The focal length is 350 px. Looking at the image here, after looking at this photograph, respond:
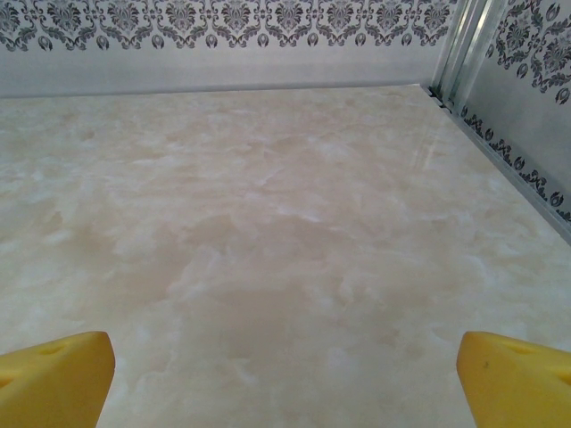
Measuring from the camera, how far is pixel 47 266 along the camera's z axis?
220mm

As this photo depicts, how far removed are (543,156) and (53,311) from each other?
17.38 inches

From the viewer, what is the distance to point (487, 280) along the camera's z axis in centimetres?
22.6

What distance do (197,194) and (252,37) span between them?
23.4 centimetres

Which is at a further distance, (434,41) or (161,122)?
(434,41)

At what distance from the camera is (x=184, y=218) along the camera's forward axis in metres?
0.26

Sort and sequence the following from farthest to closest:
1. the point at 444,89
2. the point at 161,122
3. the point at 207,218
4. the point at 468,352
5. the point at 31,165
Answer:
the point at 444,89 → the point at 161,122 → the point at 31,165 → the point at 207,218 → the point at 468,352

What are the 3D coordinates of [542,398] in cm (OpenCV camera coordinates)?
(4.9, 3.4, 6.6)

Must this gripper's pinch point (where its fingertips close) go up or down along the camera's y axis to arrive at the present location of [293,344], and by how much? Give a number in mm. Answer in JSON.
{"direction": "down", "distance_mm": 34}

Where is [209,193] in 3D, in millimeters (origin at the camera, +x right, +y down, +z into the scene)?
(-60, -19, 276)

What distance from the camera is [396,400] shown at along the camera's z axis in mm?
171

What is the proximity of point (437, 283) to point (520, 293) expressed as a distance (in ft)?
0.17

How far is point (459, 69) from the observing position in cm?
44.5

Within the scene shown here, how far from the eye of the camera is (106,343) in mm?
90

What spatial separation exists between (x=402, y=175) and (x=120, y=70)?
0.34m

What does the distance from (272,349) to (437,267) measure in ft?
0.40

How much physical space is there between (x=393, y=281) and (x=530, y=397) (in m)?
0.16

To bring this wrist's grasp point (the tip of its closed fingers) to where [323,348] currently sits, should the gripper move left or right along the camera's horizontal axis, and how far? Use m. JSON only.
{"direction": "right", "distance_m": 0.020}

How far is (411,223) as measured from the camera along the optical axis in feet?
0.86

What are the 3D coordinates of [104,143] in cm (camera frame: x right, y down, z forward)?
(-16.7, -6.9, 32.1)

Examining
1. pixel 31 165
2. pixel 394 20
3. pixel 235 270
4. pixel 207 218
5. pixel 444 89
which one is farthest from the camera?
pixel 444 89

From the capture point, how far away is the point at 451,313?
0.681 feet

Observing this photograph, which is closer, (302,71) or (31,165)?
(31,165)

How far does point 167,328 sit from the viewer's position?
19.4 cm

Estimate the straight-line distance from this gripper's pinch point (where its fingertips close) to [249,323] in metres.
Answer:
0.11

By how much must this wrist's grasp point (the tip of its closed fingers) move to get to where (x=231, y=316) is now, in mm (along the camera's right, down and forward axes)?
(-32, 21, 107)

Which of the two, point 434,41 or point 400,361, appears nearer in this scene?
point 400,361
